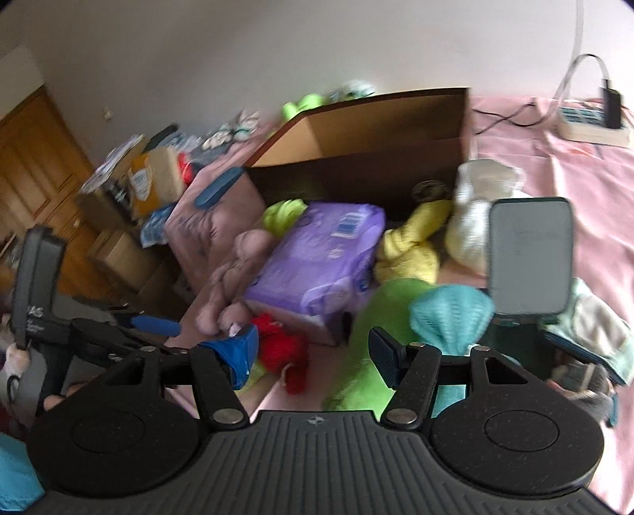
closest to cam between point x=82, y=244 and point x=358, y=119?
1. point x=82, y=244 2. point x=358, y=119
Answer: 2
Where along the depth axis is point x=374, y=433, counting from the camera?
1. 0.051 metres 2. 0.080 metres
Answer: 1
Give the 3D distance separating point x=227, y=102 and point x=322, y=303.
1. 0.581 metres 2. 1.484 metres 3. 0.929 metres 4. 2.372 metres
Answer: 3
